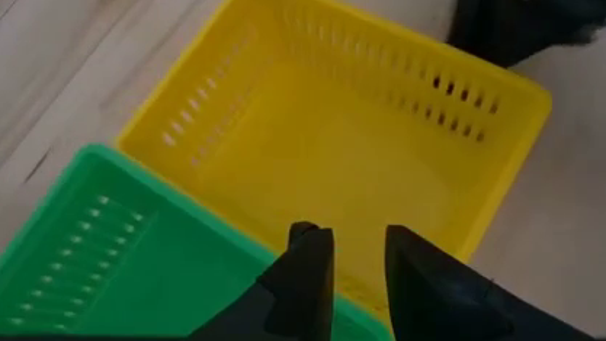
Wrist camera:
Work out whether the green basket at x=131, y=266 or the point at x=124, y=57 is the more distant one. point at x=124, y=57
the point at x=534, y=264 vs the yellow basket at x=334, y=135, which is further away yellow basket at x=334, y=135
Could you estimate how far the point at x=22, y=289 is from the camera? Measure in inches. A rough figure will do. 8
